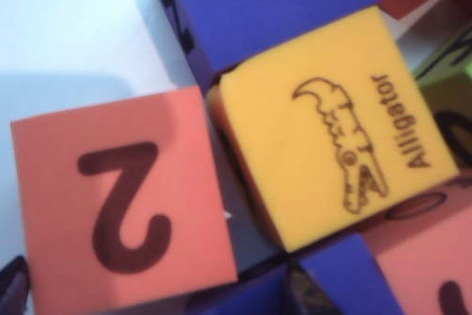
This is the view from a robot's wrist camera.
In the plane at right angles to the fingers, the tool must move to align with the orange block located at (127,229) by 0.8cm left and 0.1cm up.
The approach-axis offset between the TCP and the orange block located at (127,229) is 1.2cm.
